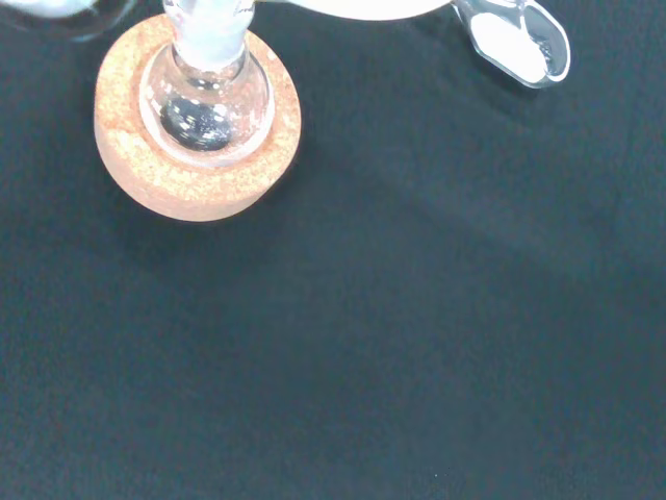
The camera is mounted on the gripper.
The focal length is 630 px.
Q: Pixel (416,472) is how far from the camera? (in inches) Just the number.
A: 11.2
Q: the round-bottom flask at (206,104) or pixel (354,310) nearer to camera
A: round-bottom flask at (206,104)
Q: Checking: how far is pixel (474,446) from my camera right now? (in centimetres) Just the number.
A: 29.7
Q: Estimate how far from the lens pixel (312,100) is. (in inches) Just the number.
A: 11.7
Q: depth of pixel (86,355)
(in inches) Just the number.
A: 9.5
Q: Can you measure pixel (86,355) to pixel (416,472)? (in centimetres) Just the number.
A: 14.9
